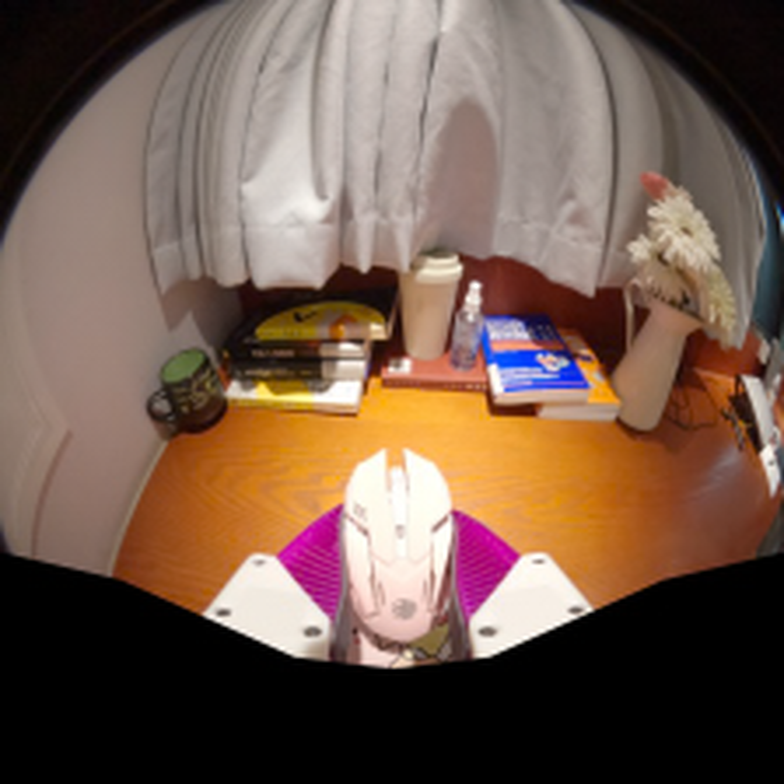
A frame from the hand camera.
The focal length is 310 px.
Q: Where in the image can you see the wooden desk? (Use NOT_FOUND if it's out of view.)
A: (x=526, y=474)
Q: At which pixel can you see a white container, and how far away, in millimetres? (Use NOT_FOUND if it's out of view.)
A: (x=432, y=306), 406 millimetres
